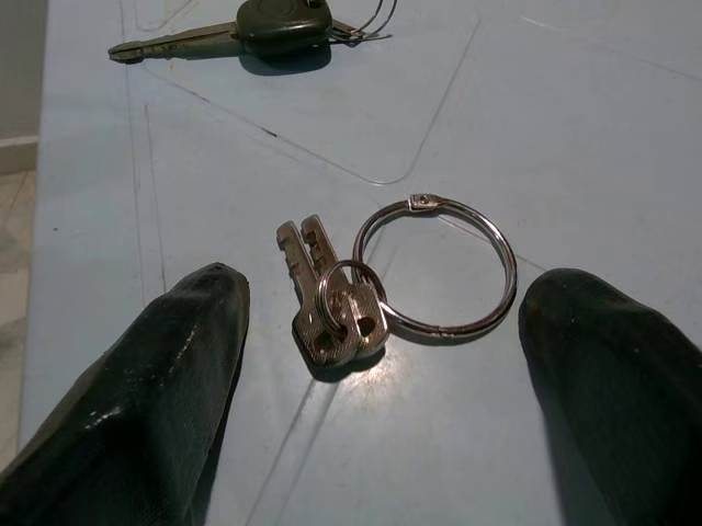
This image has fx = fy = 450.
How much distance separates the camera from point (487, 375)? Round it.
It's about 10 centimeters away.

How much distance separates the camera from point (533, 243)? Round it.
It's about 11 centimeters away.

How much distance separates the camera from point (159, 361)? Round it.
It's about 6 centimeters away.

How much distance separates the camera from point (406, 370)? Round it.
It's about 10 centimeters away.

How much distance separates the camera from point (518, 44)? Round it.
It's about 16 centimeters away.

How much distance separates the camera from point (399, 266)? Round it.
It's about 11 centimeters away.

